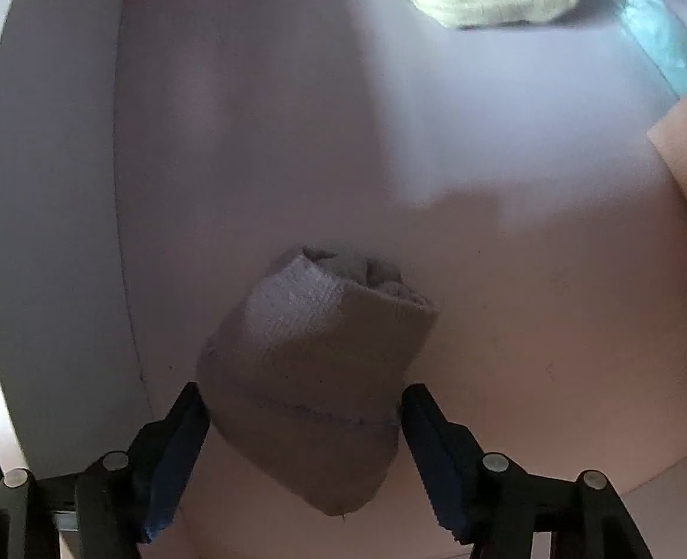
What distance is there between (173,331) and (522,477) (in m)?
0.133

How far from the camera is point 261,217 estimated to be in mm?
135

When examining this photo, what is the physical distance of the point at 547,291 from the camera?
0.452 ft

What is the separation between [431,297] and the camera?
0.137 meters

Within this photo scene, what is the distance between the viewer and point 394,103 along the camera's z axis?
0.437 feet

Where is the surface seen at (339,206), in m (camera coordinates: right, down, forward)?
(-0.001, -0.027, 0.135)

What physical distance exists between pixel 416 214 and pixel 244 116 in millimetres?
78

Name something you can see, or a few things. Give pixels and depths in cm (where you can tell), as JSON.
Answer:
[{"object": "white drawer", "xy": [45, 209]}, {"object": "rolled grey sock", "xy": [313, 371], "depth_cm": 10.0}]

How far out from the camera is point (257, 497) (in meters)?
0.141

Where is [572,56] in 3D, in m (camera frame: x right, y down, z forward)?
(0.120, -0.113, 0.133)

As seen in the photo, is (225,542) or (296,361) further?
(225,542)

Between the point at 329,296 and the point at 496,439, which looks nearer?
the point at 329,296

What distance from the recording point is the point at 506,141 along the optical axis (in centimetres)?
13.5

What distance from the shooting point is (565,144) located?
13.6cm

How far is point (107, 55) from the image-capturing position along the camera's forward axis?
121 mm

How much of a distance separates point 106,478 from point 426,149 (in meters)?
0.147

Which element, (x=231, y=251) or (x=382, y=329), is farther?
(x=231, y=251)

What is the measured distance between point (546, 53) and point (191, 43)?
168 mm
